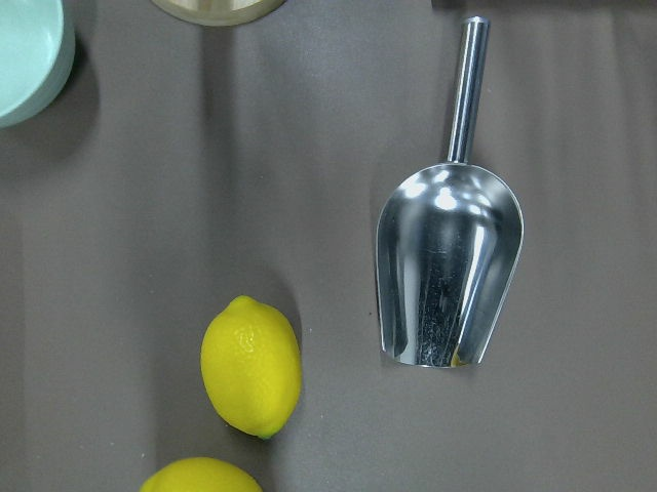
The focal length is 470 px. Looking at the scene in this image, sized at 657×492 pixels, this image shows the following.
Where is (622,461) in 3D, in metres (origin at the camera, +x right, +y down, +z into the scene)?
(0.216, 0.161, 0.348)

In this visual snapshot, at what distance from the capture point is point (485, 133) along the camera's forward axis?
1.169ft

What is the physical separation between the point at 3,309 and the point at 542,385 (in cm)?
40.3

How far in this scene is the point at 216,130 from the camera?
14.02 inches

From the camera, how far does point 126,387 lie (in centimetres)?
35.0

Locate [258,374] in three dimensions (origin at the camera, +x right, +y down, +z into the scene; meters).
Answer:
(-0.044, 0.080, 0.292)

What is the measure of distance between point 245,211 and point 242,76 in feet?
0.336

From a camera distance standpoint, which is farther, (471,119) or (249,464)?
(249,464)

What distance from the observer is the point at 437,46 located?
35.8 centimetres

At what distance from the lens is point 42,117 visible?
1.170 ft

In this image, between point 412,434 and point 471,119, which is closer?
point 471,119

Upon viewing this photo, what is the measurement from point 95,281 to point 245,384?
0.149 meters

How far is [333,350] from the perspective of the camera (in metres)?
0.351

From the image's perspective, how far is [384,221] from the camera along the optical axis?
32.0 centimetres

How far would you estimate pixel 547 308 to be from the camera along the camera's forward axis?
351 mm

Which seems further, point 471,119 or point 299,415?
point 299,415

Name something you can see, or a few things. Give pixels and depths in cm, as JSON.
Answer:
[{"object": "metal scoop", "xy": [449, 265], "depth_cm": 32.4}]

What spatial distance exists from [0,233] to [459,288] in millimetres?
338
